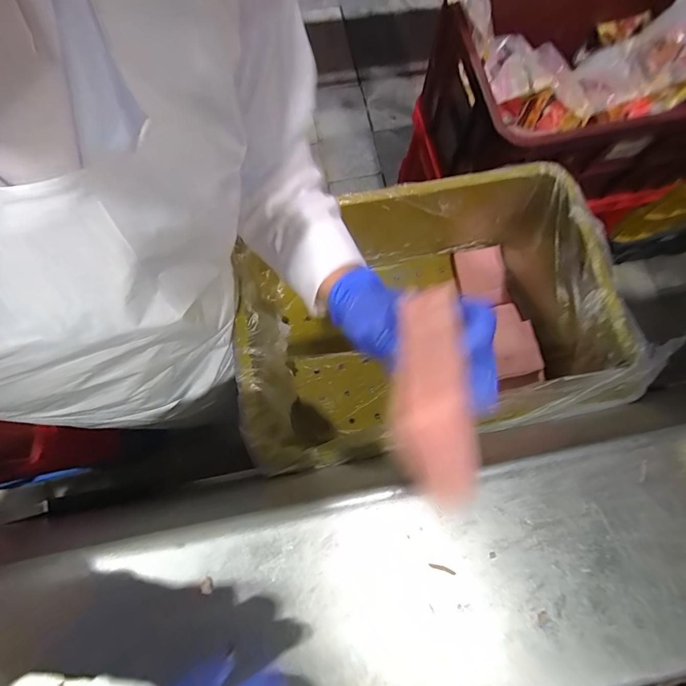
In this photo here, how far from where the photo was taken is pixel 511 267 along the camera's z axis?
2.392 feet

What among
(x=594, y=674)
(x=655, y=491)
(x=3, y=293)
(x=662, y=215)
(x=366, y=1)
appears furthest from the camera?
(x=366, y=1)

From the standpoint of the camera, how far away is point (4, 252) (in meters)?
0.167

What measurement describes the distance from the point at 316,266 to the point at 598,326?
1.333 feet

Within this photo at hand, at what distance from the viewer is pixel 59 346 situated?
0.221 m

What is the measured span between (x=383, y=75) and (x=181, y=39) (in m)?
1.725

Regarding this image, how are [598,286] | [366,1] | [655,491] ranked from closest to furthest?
1. [655,491]
2. [598,286]
3. [366,1]

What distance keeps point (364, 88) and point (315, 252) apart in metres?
1.549

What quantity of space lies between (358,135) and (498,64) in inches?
35.58

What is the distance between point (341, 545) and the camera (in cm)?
24.2

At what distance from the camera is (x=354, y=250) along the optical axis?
0.334 m

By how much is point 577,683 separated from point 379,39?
2.077 m

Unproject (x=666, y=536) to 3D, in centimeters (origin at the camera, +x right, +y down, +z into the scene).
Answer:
(19.3, 11.6, 22.9)

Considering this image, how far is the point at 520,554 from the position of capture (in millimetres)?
231

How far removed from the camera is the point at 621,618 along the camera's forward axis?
218 mm

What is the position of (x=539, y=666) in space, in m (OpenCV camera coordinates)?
(0.110, 0.182, 0.216)

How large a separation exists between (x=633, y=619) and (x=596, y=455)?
9.0 centimetres

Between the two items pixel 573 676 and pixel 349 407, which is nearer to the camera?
pixel 573 676

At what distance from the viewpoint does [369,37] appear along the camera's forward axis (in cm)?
168.1

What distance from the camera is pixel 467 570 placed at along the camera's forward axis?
0.228 m

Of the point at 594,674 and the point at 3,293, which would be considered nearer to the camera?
the point at 3,293

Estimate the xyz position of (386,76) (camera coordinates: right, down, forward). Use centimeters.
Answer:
(17.9, -110.2, 158.7)

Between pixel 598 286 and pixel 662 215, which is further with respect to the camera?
pixel 662 215
